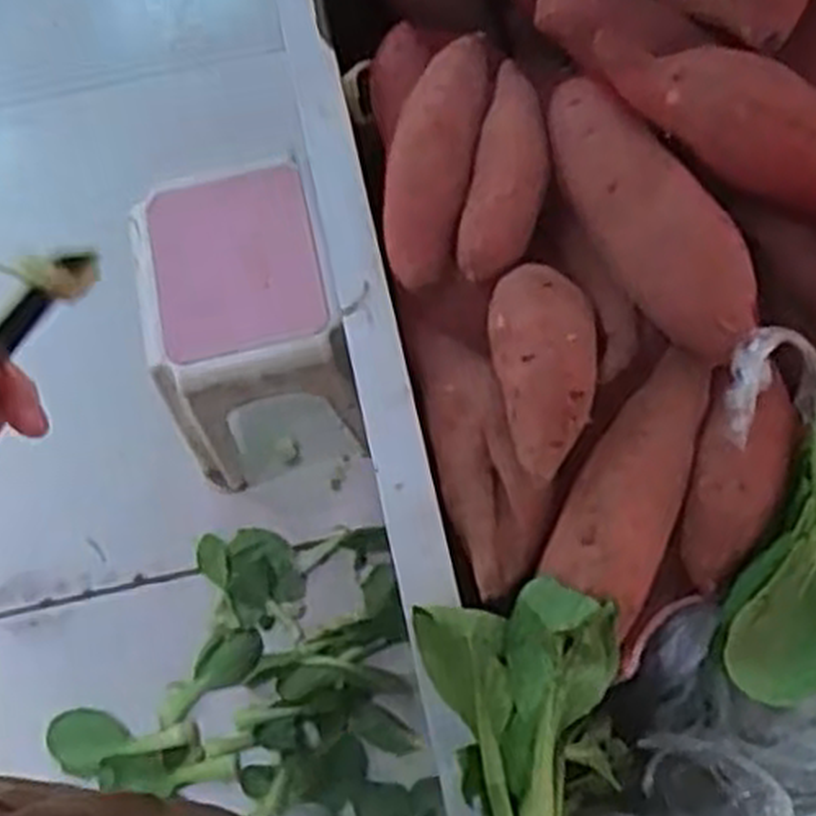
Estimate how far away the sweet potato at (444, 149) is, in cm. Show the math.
Endpoints: (465, 35), (403, 289)
Physical size ~ 15.6 cm
Size in the image = sqrt((465 - 403)**2 + (289 - 35)**2) = 261 px
Focal length ~ 1040 px
Depth = focal length * physical size / size in the image = 1040 * 15.6 / 261 = 62.2 cm
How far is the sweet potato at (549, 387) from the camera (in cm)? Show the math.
Endpoints: (519, 265), (552, 482)
Physical size ~ 11.7 cm
Size in the image = sqrt((552 - 519)**2 + (482 - 265)**2) = 219 px
Depth = focal length * physical size / size in the image = 1040 * 11.7 / 219 = 55.6 cm
